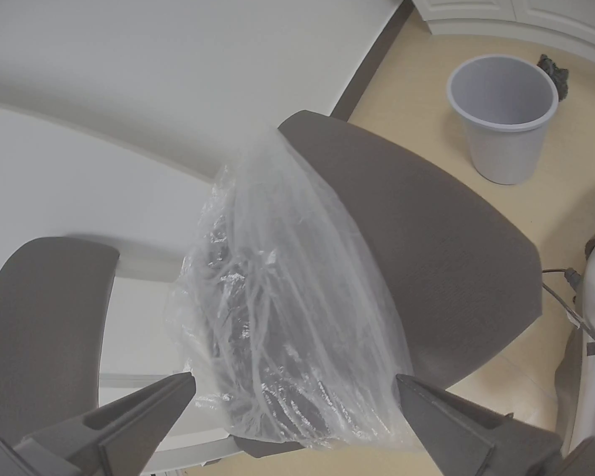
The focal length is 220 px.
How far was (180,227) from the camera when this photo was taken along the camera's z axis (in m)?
0.425

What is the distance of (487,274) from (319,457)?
795 millimetres

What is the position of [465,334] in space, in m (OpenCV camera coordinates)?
(0.099, 0.053, 0.100)

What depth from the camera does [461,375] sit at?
0.096m

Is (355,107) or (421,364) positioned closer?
(421,364)

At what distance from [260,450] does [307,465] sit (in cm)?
58.3

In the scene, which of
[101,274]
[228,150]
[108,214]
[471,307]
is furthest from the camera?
[228,150]

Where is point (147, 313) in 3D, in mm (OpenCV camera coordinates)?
(-337, 158, 402)

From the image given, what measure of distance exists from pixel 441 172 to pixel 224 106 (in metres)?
0.682

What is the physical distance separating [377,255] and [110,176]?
43.9 cm

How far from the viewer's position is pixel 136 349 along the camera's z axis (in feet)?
1.396

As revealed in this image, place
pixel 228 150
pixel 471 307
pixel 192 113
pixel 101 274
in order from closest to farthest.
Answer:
pixel 471 307, pixel 101 274, pixel 192 113, pixel 228 150

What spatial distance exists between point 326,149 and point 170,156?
55.4cm

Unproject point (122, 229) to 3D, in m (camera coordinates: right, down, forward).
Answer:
(-0.339, -0.027, 0.353)

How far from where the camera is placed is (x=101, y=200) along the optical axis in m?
0.311

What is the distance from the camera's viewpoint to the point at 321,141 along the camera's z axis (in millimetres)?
251

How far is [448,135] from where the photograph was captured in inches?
22.21

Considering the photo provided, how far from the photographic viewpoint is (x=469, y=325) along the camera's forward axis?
0.328 feet

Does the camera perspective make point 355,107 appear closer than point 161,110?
No

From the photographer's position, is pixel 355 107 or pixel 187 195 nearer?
pixel 187 195

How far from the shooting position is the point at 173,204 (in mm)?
399

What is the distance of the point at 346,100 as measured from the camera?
857 millimetres

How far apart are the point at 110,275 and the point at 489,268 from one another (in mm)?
479
